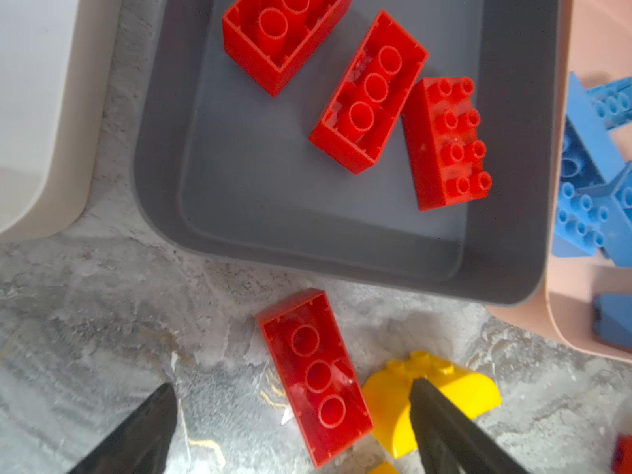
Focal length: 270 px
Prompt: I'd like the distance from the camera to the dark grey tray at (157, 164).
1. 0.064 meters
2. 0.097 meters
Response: 2. 0.097 meters

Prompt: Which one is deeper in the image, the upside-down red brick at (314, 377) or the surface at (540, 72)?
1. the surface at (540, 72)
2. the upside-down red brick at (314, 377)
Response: 1. the surface at (540, 72)

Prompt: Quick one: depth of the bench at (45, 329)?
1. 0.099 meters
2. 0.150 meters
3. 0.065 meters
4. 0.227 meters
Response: 1. 0.099 meters

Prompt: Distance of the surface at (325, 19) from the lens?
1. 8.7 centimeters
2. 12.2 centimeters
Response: 2. 12.2 centimeters

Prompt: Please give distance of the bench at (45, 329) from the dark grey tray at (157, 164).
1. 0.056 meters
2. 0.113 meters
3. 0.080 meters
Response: 3. 0.080 meters

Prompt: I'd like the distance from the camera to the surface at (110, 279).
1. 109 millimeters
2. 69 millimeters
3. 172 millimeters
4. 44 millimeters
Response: 1. 109 millimeters

